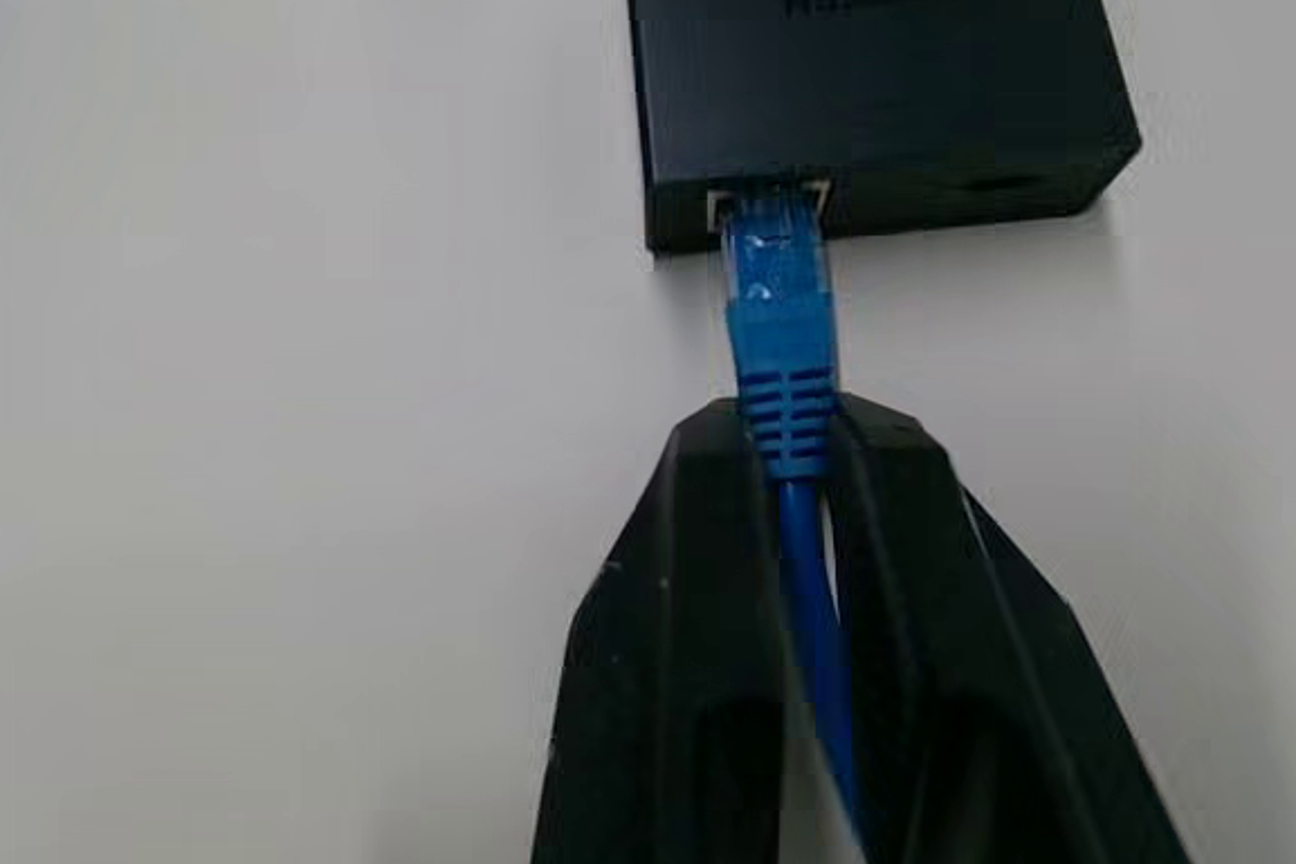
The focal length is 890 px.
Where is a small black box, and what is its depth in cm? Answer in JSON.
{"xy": [870, 23], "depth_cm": 9.6}
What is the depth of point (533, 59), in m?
0.12
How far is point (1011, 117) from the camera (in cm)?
9.8
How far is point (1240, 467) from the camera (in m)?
0.11
